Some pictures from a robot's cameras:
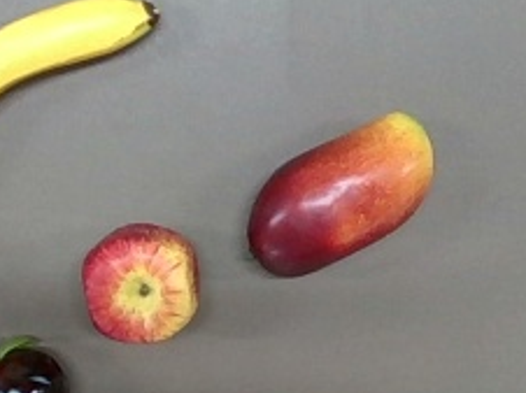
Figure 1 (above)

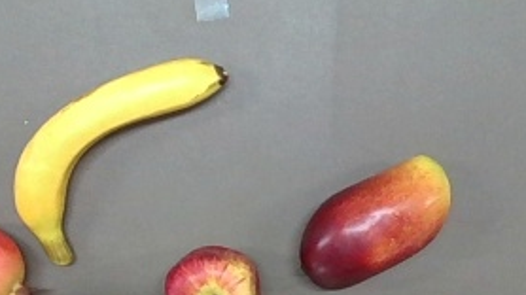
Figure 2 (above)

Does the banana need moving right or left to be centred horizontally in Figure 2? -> right
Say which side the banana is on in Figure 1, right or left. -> left
